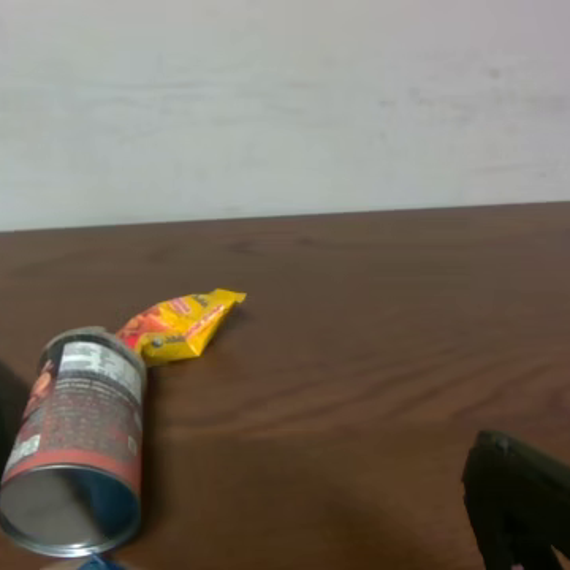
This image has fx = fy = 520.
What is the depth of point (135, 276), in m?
0.499
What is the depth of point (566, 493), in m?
0.071
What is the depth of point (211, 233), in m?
0.579
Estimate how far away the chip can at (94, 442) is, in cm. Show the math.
Actual size: about 5.8 cm
Edge pixels: (17, 440), (140, 444)
Size in pixels = sqrt((140 - 17)^2 + (444 - 440)^2) = 123 px
Depth = focal length * actual size / size in pixels = 520 * 5.8 / 123 = 24.5 cm
